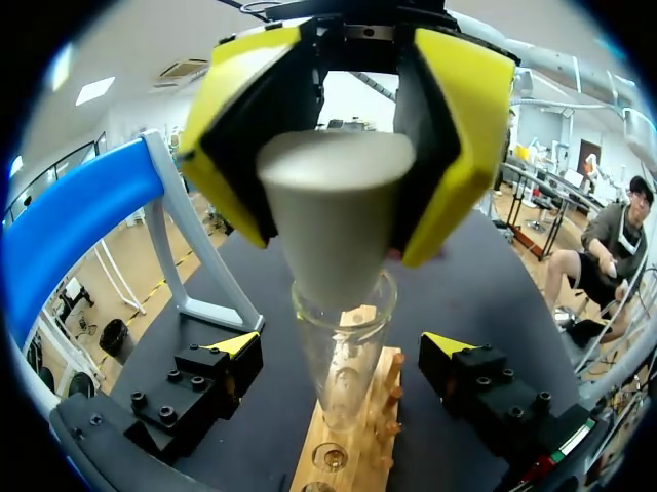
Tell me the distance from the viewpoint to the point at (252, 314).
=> About 0.258 meters.
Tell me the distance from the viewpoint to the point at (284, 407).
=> About 0.185 meters.
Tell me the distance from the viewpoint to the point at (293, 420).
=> About 0.173 meters.
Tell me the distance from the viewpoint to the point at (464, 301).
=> About 0.294 meters.
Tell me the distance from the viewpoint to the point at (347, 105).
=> About 3.991 meters.
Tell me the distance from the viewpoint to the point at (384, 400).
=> About 0.176 meters.
